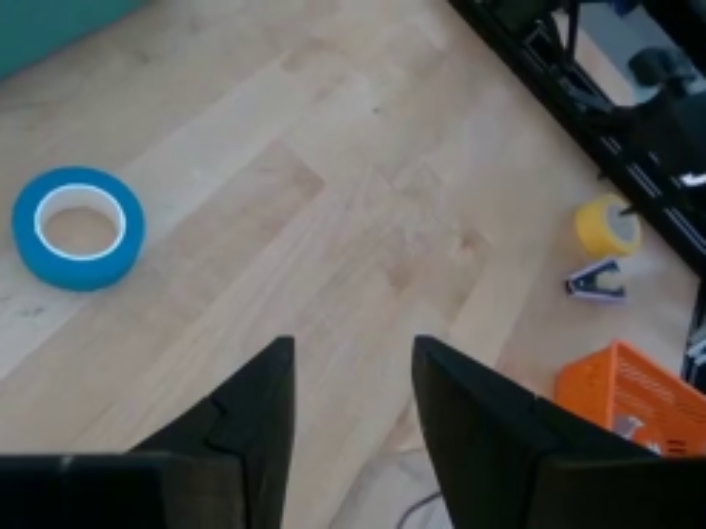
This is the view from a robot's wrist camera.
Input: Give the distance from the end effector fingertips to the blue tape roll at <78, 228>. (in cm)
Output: 21.1
